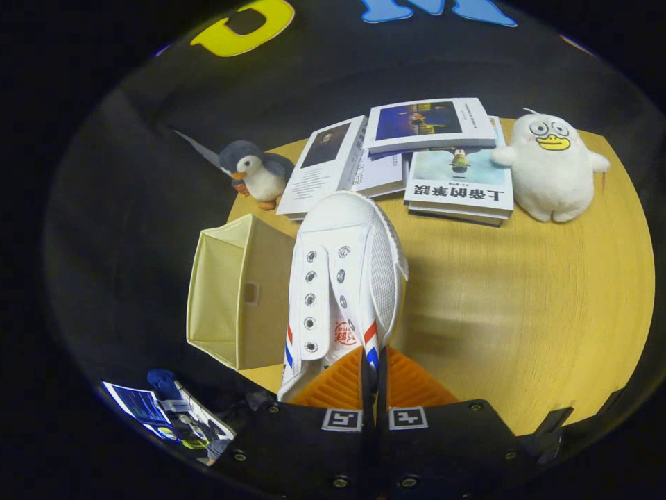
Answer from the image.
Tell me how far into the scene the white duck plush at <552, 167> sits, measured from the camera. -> 172mm.
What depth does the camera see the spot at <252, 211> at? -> 679mm.
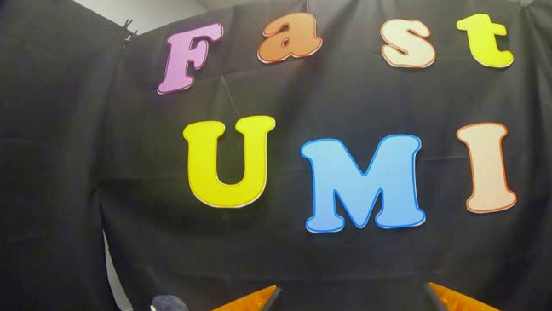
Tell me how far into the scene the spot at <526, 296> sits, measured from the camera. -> 520mm.
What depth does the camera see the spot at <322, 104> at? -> 880mm.
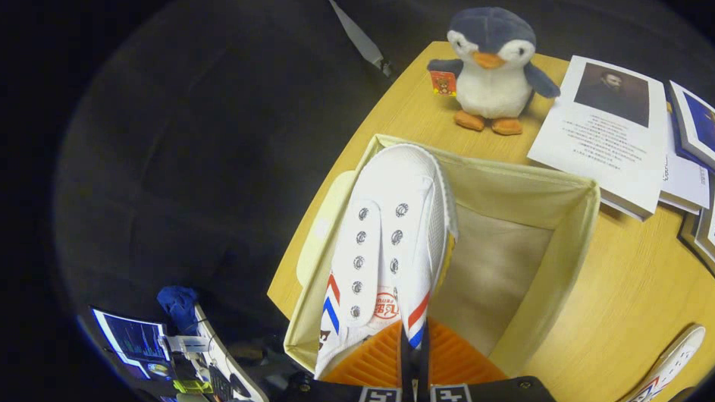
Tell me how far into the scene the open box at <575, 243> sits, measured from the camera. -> 123mm.
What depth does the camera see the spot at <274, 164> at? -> 854mm.
